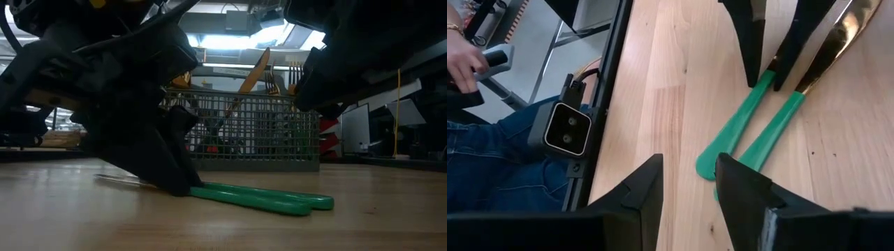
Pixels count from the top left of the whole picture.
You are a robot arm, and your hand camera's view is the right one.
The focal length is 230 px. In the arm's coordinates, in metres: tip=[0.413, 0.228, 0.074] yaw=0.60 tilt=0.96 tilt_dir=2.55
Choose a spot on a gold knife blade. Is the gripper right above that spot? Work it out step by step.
Gold knife blade: at (838, 35)
Where the gripper would land: (730, 191)
Error right in the picture ≈ 0.099 m
Error up in the picture ≈ 0.108 m
Picture right, in the arm's axes = (cos(yaw), sin(yaw)) = (cos(0.60), sin(0.60)) = (0.825, 0.565)
Picture up, in the arm's axes = (-sin(yaw), cos(yaw)) = (-0.565, 0.825)
Move = error right × picture right + error up × picture up = 0.099 × (0.825, 0.565) + 0.108 × (-0.565, 0.825) = (0.021, 0.145) m
New position = tip + move = (0.413, 0.228) + (0.021, 0.145) = (0.434, 0.373) m
Length of the move = √(0.021² + 0.145²) = 0.147 m
Lined up (within 0.02 m)? 0.147 ≥ 0.02, so no
